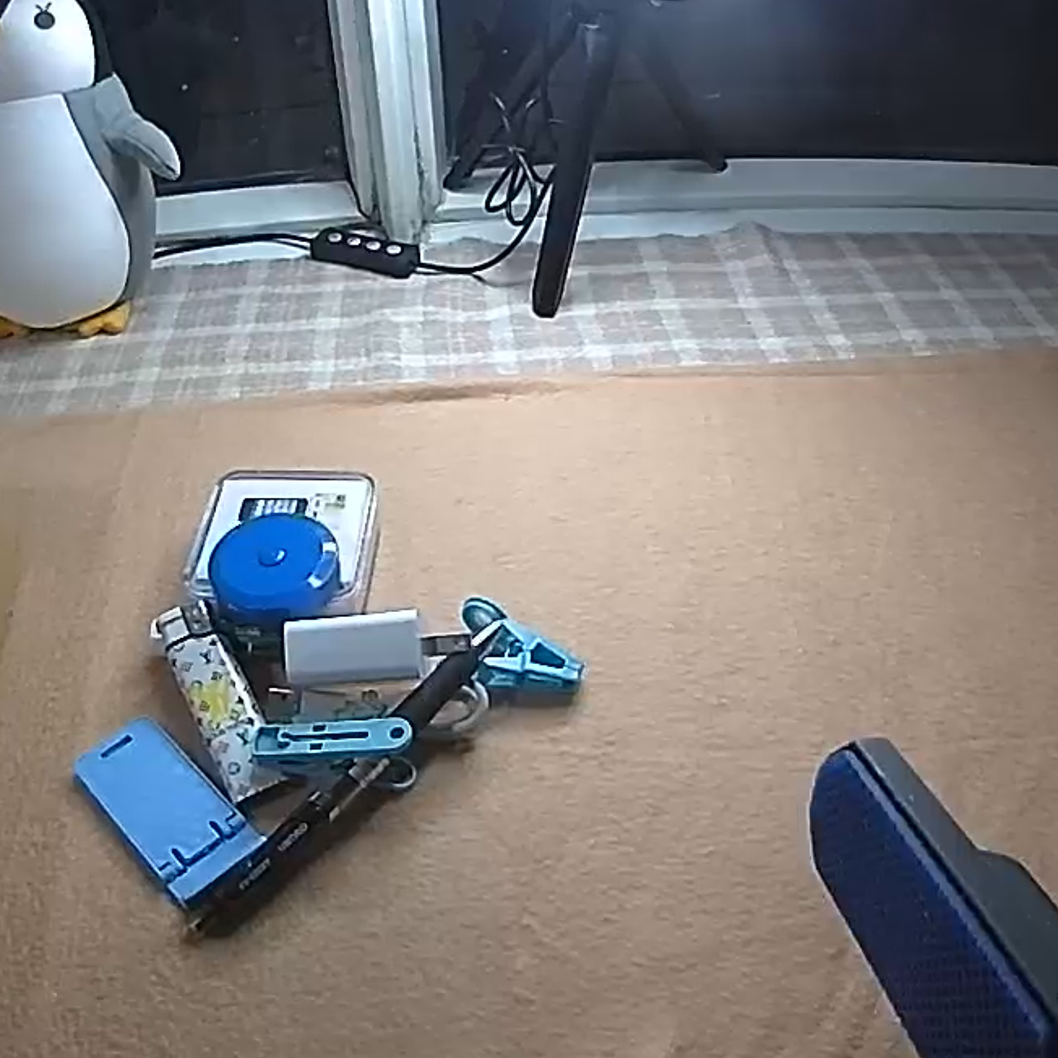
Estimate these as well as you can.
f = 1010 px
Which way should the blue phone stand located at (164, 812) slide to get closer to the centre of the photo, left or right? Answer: right
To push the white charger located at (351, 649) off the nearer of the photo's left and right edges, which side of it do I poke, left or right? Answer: right
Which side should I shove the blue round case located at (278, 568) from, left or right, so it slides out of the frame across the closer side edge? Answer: right
